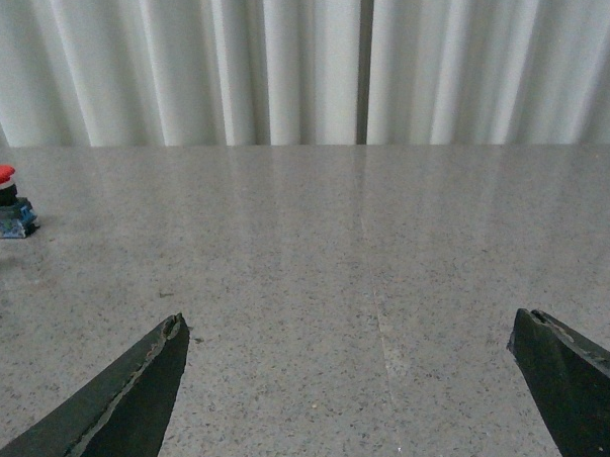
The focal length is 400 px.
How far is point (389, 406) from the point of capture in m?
0.26

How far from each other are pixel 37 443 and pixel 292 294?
0.30m

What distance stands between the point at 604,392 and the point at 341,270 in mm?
317

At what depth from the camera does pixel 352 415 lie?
0.25 metres

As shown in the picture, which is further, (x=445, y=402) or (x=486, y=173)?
(x=486, y=173)

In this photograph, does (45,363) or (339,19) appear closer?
(45,363)

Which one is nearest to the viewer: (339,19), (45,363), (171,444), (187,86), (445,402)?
(171,444)

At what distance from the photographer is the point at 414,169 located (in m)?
0.62

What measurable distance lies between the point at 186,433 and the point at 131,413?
198 mm

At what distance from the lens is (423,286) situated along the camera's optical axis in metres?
0.37

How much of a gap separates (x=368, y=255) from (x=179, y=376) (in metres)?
0.33

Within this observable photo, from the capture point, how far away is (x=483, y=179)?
1.920 feet

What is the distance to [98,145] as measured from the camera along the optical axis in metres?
0.75

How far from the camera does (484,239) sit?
1.437ft

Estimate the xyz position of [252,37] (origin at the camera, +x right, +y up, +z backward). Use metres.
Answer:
(-0.089, 0.323, -0.684)

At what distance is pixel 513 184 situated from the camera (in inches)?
22.28

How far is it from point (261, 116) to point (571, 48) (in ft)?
1.78

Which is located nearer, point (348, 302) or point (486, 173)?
point (348, 302)

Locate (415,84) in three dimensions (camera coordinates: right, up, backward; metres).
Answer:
(0.196, 0.256, -0.714)

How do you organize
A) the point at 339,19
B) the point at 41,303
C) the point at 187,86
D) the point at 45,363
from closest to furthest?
the point at 45,363 → the point at 41,303 → the point at 339,19 → the point at 187,86

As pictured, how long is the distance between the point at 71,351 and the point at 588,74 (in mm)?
836

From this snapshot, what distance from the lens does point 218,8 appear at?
0.64m

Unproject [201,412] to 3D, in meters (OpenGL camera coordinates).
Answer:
(-0.066, -0.118, -0.256)
